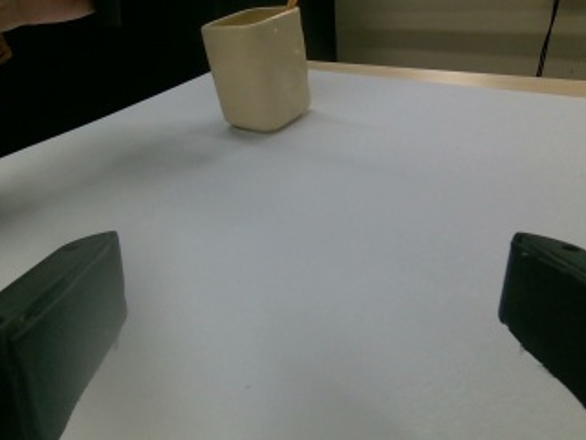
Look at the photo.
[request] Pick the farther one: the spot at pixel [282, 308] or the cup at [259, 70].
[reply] the cup at [259, 70]
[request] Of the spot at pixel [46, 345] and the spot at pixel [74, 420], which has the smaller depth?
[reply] the spot at pixel [46, 345]
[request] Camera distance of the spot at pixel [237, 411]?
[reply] 181 millimeters
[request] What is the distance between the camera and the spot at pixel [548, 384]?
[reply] 170 millimeters
